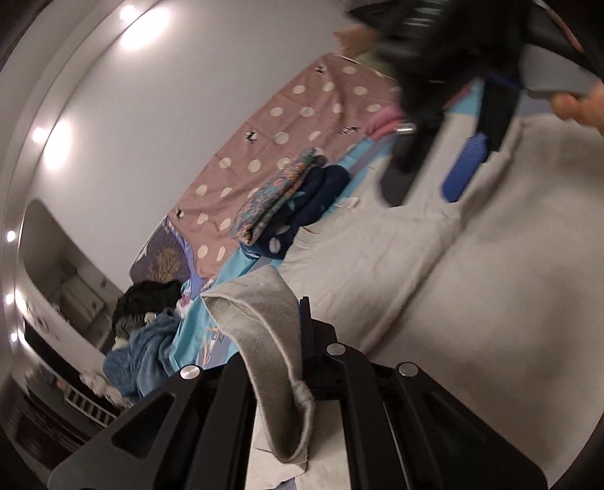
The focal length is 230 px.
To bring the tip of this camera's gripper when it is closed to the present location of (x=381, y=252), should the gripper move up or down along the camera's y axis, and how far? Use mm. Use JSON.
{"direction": "up", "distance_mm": 28}

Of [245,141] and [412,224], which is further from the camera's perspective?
[245,141]

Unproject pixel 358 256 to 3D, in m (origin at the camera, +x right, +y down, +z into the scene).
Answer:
(0.067, 0.011, 0.251)

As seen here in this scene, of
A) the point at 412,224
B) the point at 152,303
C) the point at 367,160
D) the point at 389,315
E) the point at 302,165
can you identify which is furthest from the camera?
the point at 152,303

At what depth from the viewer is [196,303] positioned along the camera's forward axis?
0.78 meters

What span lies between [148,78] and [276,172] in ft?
3.86

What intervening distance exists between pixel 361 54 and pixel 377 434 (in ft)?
5.43

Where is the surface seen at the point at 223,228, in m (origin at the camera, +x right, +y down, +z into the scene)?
(-0.357, -0.084, 1.067)

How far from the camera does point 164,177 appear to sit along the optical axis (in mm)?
1231

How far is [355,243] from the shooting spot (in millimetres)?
272

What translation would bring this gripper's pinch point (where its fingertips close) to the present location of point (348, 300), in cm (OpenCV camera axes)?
(4.9, 1.7, 8.5)

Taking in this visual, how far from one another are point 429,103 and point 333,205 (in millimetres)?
323

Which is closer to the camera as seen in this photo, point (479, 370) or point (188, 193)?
point (479, 370)

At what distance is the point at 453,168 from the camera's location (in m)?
0.14

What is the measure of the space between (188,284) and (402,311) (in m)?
1.08

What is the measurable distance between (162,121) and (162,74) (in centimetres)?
35.6

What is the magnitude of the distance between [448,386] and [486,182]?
0.614 feet

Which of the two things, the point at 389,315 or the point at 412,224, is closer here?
the point at 389,315

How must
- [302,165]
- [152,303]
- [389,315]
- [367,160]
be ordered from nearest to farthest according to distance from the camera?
[389,315], [302,165], [367,160], [152,303]

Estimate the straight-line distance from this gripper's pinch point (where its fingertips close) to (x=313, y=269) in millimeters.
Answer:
170

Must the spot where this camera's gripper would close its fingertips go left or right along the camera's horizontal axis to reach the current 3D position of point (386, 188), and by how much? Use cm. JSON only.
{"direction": "right", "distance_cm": 4.6}

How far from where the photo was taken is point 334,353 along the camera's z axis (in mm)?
84

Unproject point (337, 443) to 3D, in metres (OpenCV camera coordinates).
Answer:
(0.027, 0.134, 0.114)

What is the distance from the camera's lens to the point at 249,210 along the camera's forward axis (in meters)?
0.39

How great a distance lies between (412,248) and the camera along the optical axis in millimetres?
197

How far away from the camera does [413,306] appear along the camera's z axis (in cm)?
15.7

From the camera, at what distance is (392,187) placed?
108 millimetres
